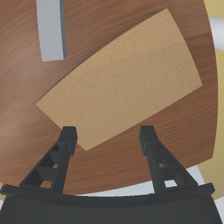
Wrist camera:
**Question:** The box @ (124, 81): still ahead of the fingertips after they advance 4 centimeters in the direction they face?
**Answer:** Yes.

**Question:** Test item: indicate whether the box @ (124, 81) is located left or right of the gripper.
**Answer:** Right.

